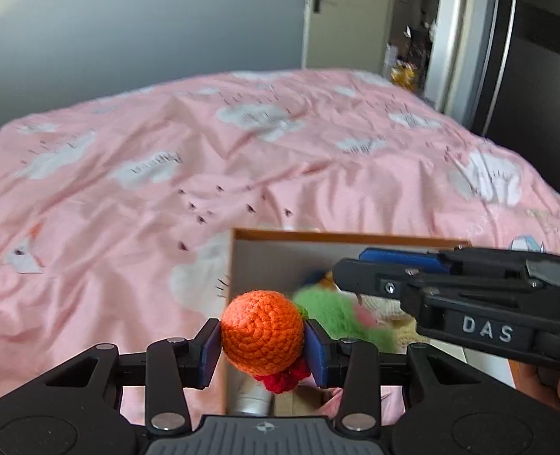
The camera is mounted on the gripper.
**Distance of the pink cloud-print cover located at 132,185 from the lens?
1. 886 millimeters
2. 378 millimeters
3. 1356 millimeters
4. 579 millimeters**
4

**Determine the distance from the pink cloud-print cover located at 132,185 to the white tube located at 252,403.
1. 295 millimeters
2. 460 millimeters**
2

**Need the camera-distance difference: the orange box located at 346,235 minus the orange crochet ball located at 262,336.
1. 475 millimeters
2. 226 millimeters**
2

**Please tell me the depth of the white tube located at 252,403 as seen from the camera.
1. 302 millimeters
2. 477 millimeters**
1

